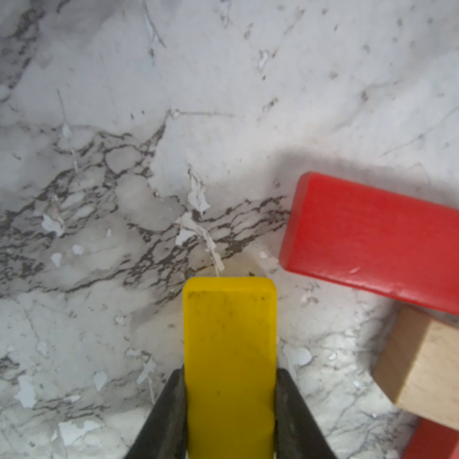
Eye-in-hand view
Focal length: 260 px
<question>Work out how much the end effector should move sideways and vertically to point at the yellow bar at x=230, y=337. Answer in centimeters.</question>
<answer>right: 0.2 cm, up: 2.4 cm</answer>
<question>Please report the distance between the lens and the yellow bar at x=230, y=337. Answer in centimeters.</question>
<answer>about 8.1 cm</answer>
